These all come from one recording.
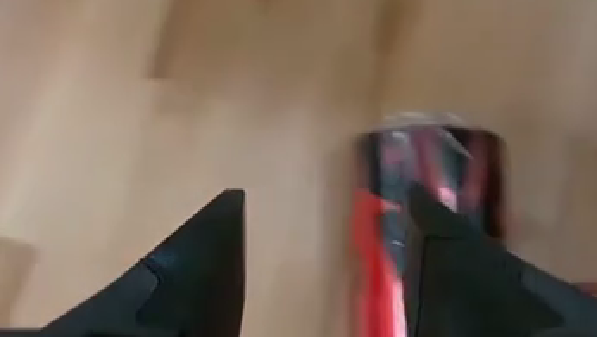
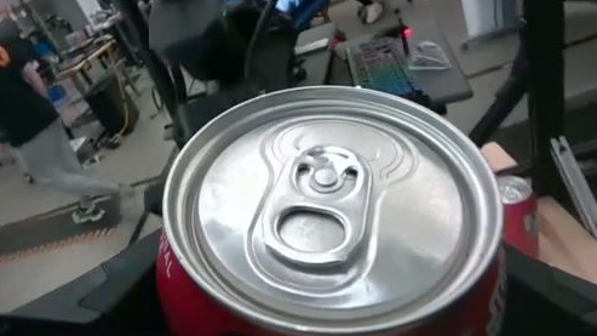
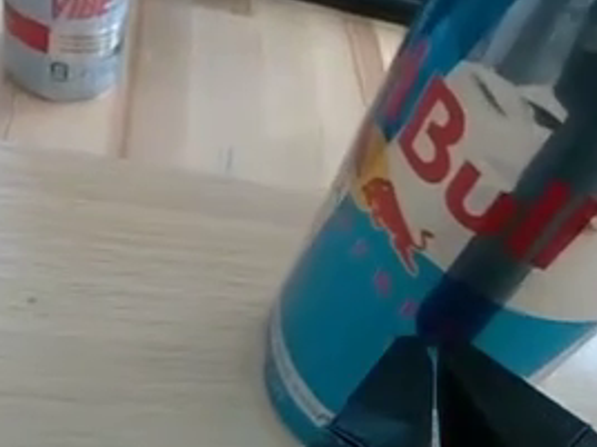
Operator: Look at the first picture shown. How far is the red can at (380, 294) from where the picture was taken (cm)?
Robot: Looking through the camera, the red can at (380, 294) is about 24cm away.
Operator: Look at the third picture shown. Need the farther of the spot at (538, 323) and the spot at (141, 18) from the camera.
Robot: Depth comparison of the spot at (538, 323) and the spot at (141, 18): the farther is the spot at (141, 18).
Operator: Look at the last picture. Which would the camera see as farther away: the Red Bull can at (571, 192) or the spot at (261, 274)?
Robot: From the camera's viewpoint, the farther of the Red Bull can at (571, 192) and the spot at (261, 274) is the spot at (261, 274).
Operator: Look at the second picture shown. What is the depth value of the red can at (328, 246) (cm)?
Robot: In camera coordinates, the red can at (328, 246) has a depth of 6cm.
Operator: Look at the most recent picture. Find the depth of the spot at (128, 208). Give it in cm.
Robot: The distance between the lens and the spot at (128, 208) is 18cm.
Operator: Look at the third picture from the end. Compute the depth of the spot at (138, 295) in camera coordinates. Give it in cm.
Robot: The spot at (138, 295) lies at roughly 6cm from the camera.
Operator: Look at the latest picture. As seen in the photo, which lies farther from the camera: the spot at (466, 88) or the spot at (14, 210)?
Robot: Comparing how far the spot at (466, 88) and the spot at (14, 210) are from the camera, the farther is the spot at (14, 210).
